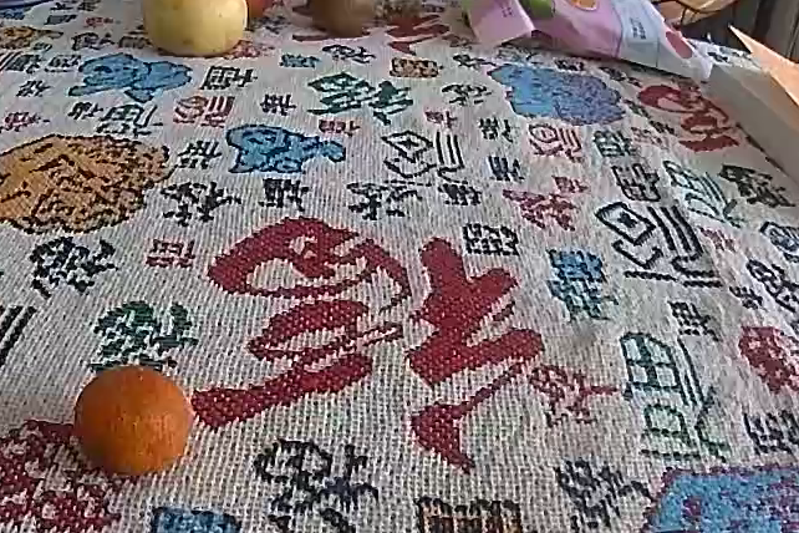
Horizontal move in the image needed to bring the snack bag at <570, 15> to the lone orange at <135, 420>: left.
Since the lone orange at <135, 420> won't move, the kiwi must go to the left in the image to meet it.
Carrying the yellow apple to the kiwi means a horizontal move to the right in the frame.
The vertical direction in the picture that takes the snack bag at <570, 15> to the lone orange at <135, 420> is down.
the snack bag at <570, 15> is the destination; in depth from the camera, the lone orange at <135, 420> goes farther
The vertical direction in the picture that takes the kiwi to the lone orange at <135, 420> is down.
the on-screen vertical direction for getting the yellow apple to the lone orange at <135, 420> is down
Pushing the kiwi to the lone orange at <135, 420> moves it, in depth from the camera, closer
